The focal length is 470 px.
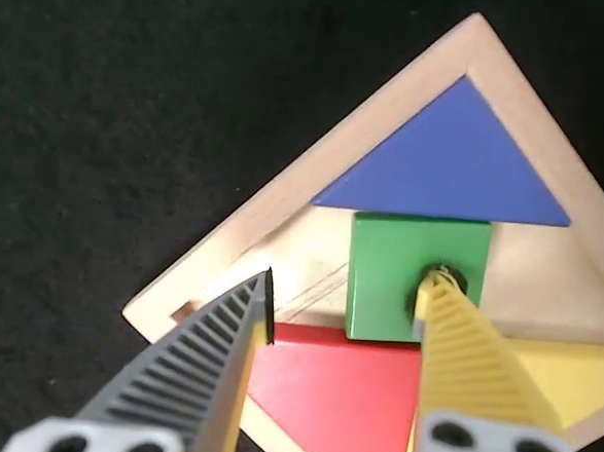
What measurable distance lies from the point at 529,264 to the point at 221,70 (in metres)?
0.098

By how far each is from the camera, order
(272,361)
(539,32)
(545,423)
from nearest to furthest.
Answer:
(545,423) < (539,32) < (272,361)

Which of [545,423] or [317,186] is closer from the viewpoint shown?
[545,423]

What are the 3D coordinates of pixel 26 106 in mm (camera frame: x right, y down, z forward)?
(-70, -31, 118)

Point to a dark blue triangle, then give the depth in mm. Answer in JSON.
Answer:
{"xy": [452, 163], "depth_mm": 116}

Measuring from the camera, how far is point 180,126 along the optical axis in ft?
0.394

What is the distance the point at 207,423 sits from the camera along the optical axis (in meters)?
0.080

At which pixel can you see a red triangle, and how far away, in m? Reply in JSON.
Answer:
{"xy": [338, 394], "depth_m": 0.140}

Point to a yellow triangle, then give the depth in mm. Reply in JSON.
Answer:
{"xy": [583, 380], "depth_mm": 137}

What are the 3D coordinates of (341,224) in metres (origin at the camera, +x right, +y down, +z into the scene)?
(0.011, 0.000, 0.129)

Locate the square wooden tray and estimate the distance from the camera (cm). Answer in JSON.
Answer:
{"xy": [537, 128], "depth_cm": 11.3}

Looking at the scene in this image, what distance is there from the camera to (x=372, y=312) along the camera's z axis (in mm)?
132

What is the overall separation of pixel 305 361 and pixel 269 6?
0.095 m

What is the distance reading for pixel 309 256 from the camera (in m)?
0.133

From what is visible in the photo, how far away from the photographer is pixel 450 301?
11.1cm

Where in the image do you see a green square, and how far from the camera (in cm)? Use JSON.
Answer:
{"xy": [388, 284], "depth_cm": 12.9}

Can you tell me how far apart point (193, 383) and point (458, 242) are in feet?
0.248

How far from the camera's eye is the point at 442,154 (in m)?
0.116

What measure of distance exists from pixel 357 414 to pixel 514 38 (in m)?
0.111

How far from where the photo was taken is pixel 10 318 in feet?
0.462

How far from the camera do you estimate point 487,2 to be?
0.108 meters

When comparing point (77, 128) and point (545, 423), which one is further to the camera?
point (77, 128)
